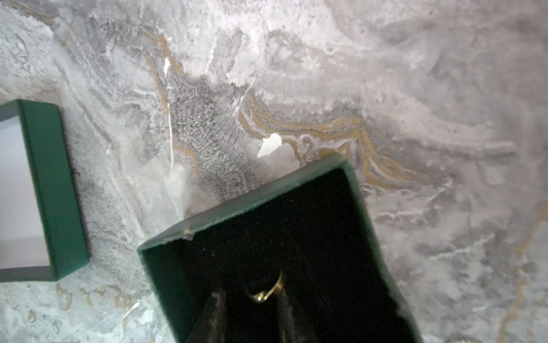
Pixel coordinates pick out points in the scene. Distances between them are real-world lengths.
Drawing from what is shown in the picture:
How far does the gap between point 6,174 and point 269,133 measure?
16.5 centimetres

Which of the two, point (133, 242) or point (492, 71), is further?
point (133, 242)

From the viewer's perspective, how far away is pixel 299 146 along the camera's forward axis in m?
0.103

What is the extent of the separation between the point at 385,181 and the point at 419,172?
13 mm

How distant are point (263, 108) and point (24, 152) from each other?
5.74 inches

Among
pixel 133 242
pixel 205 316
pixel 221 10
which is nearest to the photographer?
pixel 205 316

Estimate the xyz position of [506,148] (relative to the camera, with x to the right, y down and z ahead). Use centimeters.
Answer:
(8.4, -0.8, 9.2)

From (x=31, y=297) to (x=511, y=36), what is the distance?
27.5 centimetres

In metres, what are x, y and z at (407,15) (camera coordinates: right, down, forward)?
(0.050, -0.055, 0.092)

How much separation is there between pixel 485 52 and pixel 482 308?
0.091m

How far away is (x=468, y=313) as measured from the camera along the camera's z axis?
0.100 meters

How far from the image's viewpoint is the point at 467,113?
93 millimetres

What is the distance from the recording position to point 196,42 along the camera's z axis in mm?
106

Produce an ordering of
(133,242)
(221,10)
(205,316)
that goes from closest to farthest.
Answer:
(205,316) → (221,10) → (133,242)

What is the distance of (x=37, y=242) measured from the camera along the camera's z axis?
13.3 cm

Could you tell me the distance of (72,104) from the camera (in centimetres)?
12.0

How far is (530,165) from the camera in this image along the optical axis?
0.092 meters

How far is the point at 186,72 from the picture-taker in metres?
0.108

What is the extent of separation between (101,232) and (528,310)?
0.197 m

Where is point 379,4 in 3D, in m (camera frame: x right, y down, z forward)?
(0.041, -0.061, 0.093)

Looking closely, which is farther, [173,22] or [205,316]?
[173,22]

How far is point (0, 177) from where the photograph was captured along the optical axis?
0.130m
